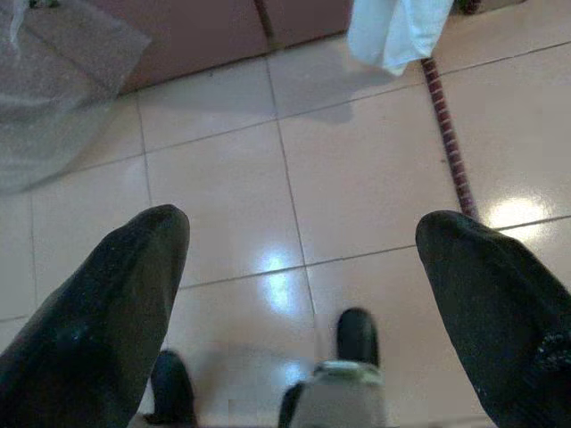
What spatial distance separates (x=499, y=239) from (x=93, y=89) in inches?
28.34

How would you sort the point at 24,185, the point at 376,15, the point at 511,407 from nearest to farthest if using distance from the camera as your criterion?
the point at 511,407 < the point at 376,15 < the point at 24,185

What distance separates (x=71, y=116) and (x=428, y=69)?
27.00 inches

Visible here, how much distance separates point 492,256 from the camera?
70mm

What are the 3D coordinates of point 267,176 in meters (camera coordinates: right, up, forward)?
(-0.035, 0.067, 0.716)

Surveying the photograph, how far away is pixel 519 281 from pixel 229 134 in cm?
72.1

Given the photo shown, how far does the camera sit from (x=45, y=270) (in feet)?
2.537

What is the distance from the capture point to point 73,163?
0.809m

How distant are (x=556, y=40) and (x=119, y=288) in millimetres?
869

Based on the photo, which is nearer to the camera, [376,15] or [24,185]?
[376,15]

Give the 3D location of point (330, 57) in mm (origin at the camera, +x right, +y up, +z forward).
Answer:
(95, 314, 727)

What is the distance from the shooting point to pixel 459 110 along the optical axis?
0.667 metres

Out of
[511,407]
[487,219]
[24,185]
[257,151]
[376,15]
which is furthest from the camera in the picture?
[24,185]

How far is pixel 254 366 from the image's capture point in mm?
656

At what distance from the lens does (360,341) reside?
606mm

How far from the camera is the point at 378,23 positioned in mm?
455

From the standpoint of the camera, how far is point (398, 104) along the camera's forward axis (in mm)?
690

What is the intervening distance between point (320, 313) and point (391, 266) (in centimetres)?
15.5

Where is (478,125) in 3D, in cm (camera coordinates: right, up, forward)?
(36.2, 15.9, 65.7)

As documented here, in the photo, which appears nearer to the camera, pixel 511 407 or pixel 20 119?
pixel 511 407

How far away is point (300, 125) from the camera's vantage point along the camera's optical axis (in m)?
0.721

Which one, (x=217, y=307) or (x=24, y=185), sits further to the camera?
(x=24, y=185)

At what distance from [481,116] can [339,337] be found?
485 mm
